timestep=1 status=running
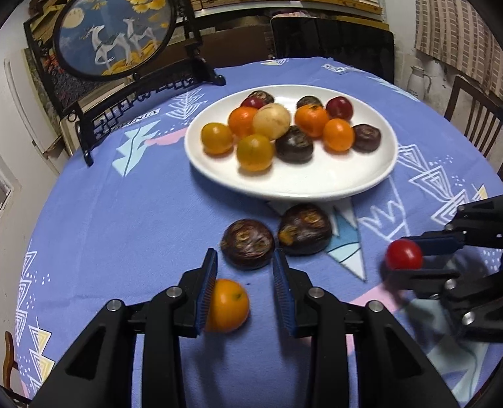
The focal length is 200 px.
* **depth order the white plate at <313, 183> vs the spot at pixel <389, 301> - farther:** white plate at <313, 183>
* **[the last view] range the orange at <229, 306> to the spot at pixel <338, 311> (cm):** 6.1
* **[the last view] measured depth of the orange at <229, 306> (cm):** 10.1
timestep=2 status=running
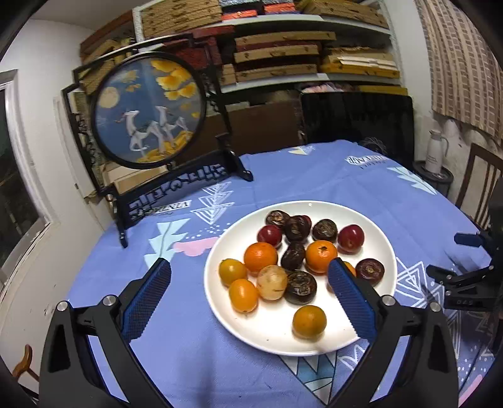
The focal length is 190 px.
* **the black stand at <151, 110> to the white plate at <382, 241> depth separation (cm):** 16.3
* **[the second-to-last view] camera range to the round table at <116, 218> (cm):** 20.0
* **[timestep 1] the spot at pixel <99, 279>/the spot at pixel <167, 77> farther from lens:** spot at pixel <167, 77>
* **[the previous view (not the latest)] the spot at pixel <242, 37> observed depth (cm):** 87.4
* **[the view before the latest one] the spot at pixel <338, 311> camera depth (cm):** 6.4
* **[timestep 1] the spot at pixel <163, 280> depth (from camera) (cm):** 14.8
